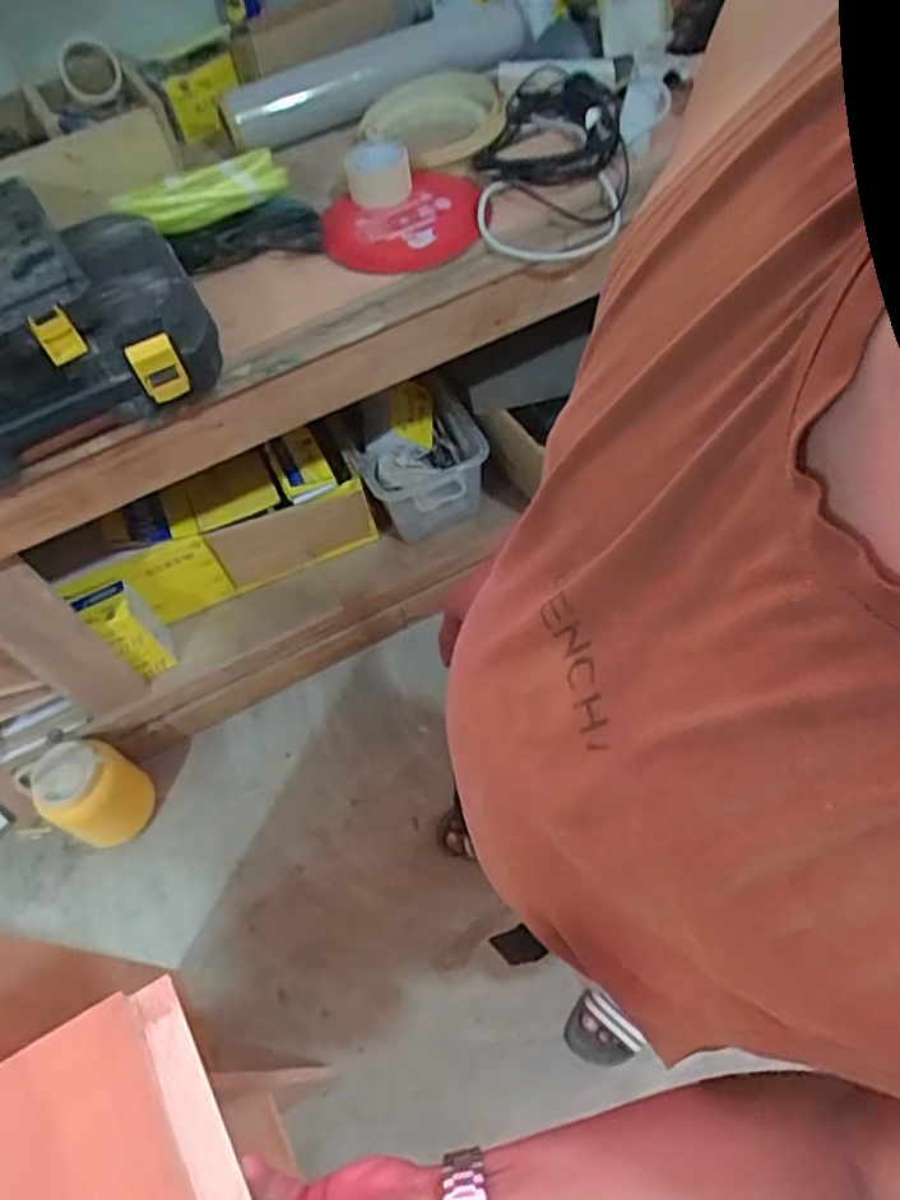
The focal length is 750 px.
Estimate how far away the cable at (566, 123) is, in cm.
106.5
